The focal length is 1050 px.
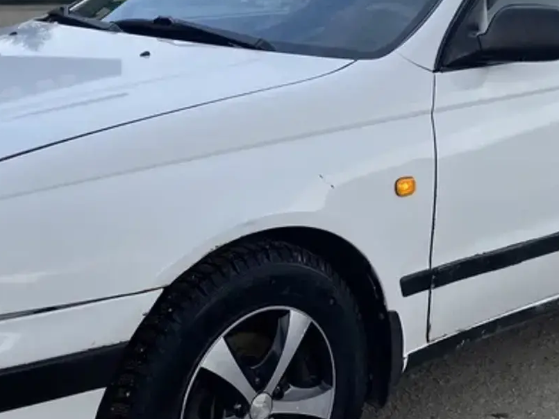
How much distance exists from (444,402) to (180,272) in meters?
1.51

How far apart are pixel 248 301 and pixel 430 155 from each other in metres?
0.65

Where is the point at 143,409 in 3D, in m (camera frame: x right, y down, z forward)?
(-0.28, 0.42, 2.21)

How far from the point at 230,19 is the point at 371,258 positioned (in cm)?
93

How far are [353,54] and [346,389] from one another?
2.82ft

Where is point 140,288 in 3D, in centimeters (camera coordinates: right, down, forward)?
(-28, 16, 215)

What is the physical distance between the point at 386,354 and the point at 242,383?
497mm

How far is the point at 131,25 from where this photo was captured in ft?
10.6

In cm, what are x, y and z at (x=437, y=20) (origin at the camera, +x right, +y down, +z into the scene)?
(42, -51, 279)

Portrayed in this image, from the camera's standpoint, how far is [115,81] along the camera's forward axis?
100 inches

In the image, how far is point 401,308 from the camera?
8.87 ft

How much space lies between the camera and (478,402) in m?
3.44

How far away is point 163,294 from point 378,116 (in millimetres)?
725

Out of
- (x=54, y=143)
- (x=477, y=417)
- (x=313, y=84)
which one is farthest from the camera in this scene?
(x=477, y=417)

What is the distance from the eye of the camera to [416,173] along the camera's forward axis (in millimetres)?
2632

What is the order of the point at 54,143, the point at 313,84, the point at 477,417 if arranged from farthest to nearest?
the point at 477,417 > the point at 313,84 > the point at 54,143

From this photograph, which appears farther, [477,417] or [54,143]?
[477,417]

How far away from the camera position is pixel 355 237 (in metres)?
2.52

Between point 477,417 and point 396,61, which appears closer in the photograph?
point 396,61

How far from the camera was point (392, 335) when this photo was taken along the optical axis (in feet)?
8.89

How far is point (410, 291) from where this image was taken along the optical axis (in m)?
2.71

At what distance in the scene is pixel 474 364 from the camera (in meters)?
3.74
